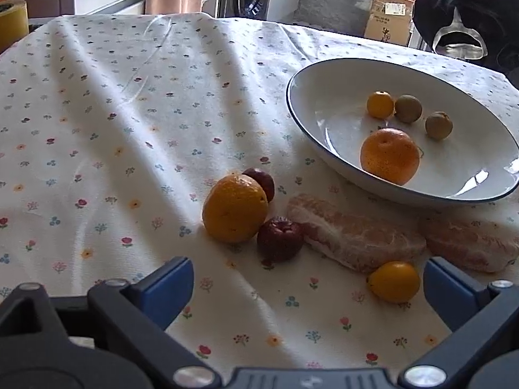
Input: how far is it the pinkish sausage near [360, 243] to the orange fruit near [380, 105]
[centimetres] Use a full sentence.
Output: The real-world distance between the pinkish sausage near [360, 243] and the orange fruit near [380, 105] is approximately 17.1 cm.
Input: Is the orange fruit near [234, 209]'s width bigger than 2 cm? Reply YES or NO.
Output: YES
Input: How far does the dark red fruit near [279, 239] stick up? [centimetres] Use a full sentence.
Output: In this pose, the height of the dark red fruit near [279, 239] is 1.8 cm.
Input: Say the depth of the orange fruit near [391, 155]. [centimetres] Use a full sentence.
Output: The camera depth at the orange fruit near [391, 155] is 26.8 cm.
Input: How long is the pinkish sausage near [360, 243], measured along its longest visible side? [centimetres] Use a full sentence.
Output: Taking its longest dimension, the pinkish sausage near [360, 243] measures about 7.9 cm.
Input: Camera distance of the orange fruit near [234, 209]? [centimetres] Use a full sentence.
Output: The orange fruit near [234, 209] has a depth from the camera of 21.0 cm.
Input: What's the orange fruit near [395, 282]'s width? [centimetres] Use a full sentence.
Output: In reality, the orange fruit near [395, 282] is 2.6 cm wide.
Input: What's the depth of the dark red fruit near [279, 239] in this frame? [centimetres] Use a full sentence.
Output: From the lens, the dark red fruit near [279, 239] is about 21.6 cm away.
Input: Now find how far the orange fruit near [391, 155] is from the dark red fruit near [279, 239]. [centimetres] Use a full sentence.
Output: Taking depth into account, the dark red fruit near [279, 239] and the orange fruit near [391, 155] are 10.2 cm apart.
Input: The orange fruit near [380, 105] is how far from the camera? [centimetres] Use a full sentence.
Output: The orange fruit near [380, 105] is at a depth of 35.6 cm.
